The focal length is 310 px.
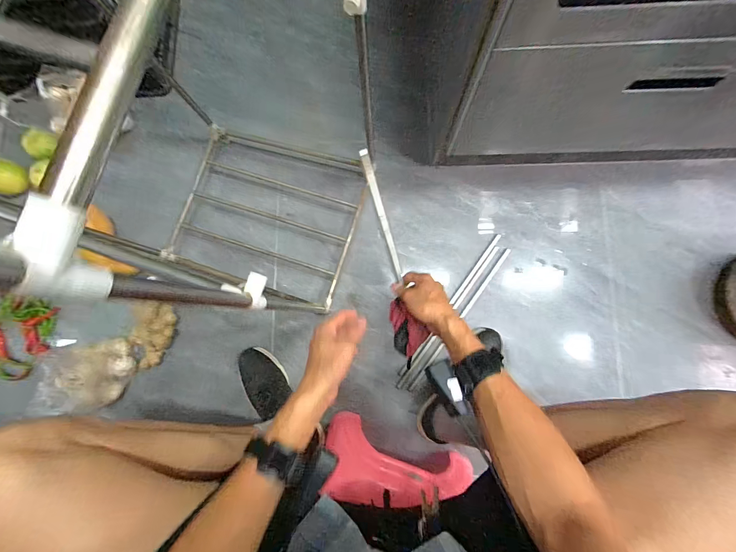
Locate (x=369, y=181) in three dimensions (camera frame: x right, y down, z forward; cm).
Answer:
(0.3, -15.6, 51.1)

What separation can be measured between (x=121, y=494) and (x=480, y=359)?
460mm

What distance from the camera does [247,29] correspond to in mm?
928

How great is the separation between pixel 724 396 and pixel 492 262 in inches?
18.05

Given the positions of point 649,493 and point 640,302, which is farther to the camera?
point 640,302

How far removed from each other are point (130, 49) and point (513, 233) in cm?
78.2

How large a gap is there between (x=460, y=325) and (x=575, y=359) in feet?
1.543

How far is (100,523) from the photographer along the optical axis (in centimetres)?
34.7

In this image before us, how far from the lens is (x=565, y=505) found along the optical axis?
295mm

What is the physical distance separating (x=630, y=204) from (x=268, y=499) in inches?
37.00

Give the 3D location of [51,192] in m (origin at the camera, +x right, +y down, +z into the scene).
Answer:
(-0.117, -0.031, 0.115)

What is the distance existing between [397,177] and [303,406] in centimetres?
57.0

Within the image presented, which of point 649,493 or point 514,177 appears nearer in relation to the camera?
point 649,493

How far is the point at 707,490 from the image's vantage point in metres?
0.300

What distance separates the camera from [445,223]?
0.769 metres

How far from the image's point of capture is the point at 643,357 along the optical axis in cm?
73.7

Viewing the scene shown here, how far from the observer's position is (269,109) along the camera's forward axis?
2.798 feet

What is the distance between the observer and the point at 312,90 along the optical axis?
0.850 metres

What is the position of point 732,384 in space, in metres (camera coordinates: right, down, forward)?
(0.826, 0.246, 0.702)

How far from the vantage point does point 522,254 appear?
749 millimetres

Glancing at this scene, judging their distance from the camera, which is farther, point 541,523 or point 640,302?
point 640,302
